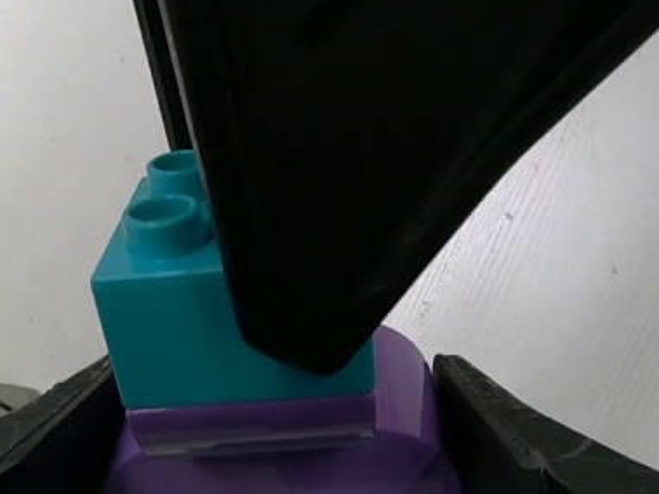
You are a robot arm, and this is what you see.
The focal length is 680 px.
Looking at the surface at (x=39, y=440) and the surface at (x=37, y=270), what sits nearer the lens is the surface at (x=39, y=440).
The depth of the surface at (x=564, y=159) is 393mm.
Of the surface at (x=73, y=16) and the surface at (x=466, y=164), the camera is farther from the surface at (x=73, y=16).
